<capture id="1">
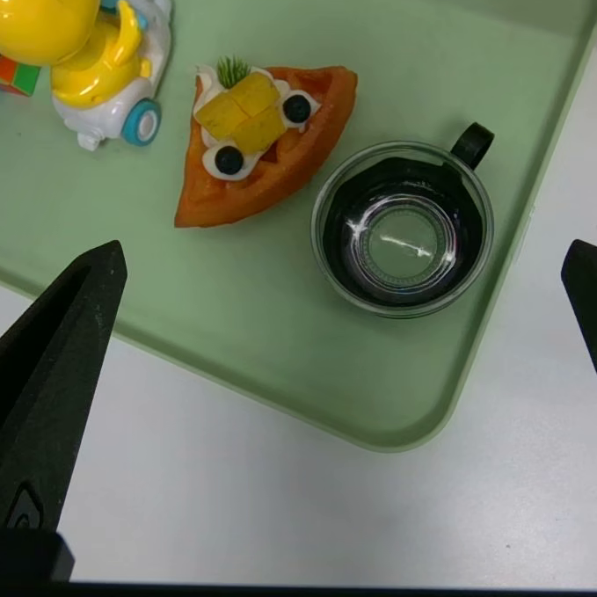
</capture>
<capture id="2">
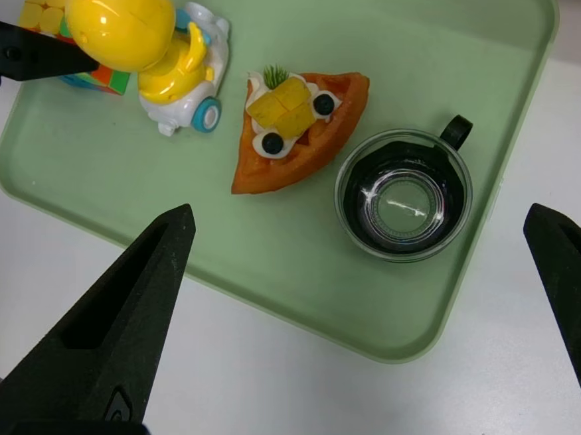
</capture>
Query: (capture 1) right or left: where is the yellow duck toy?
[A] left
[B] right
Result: [A] left
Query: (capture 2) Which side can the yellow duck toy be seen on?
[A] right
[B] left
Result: [B] left
